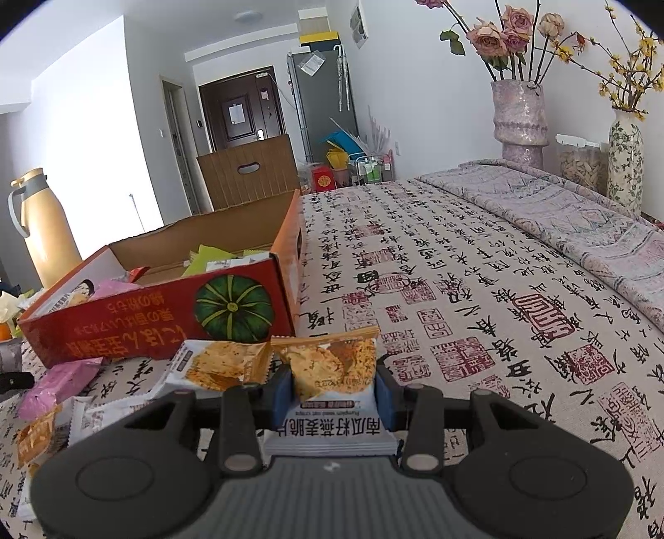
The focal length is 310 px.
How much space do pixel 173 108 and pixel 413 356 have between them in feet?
13.584

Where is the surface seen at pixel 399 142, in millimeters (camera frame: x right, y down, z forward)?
(409, -969, 1691)

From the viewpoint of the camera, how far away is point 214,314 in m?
0.206

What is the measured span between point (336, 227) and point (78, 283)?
0.385 metres

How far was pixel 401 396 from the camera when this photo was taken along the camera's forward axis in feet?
0.318

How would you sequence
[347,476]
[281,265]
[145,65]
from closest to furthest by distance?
[347,476] → [281,265] → [145,65]

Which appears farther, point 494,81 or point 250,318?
point 494,81

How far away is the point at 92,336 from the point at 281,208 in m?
0.276

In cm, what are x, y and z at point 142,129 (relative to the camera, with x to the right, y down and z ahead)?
(-173.6, -155.3, 210.0)

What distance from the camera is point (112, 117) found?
1.881 m

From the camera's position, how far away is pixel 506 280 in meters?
0.245

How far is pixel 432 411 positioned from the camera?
7.7cm

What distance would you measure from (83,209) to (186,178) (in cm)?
133.4

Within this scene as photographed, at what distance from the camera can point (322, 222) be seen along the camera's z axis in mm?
480

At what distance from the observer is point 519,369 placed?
161mm

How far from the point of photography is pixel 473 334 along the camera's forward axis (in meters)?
0.199

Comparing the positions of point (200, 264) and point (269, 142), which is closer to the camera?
point (200, 264)

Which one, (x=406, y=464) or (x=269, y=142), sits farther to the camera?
(x=269, y=142)

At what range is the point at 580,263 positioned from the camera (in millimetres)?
239

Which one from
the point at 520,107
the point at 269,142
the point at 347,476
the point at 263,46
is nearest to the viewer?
the point at 347,476

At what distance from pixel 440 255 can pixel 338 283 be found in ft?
0.375

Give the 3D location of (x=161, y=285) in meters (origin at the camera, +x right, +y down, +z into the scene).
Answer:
(-0.119, -0.010, 0.191)

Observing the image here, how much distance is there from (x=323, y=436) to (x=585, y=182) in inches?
23.50
